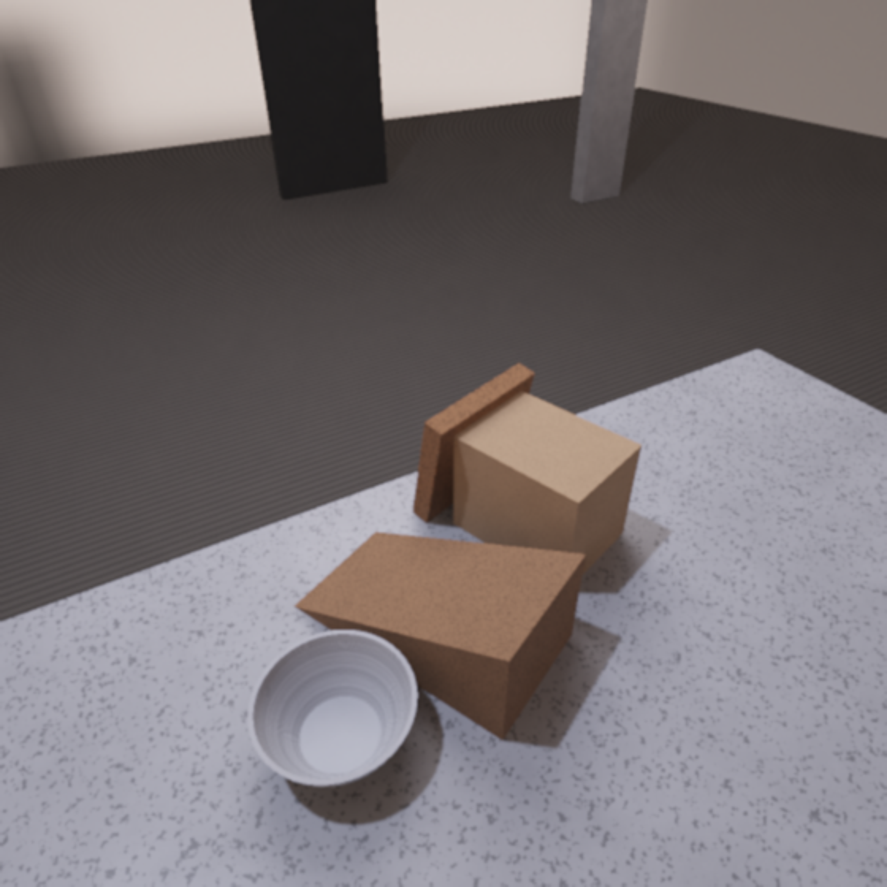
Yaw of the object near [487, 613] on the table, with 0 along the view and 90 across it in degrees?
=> 54
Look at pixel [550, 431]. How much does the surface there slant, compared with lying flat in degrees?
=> 0
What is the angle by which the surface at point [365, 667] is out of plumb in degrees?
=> 32
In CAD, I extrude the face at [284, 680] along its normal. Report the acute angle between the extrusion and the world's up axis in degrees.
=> 63
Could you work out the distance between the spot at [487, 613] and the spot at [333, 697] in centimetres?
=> 10
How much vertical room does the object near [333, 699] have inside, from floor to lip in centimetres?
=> 3
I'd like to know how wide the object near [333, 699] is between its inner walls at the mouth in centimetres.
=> 8
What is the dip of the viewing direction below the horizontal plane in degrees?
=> 37
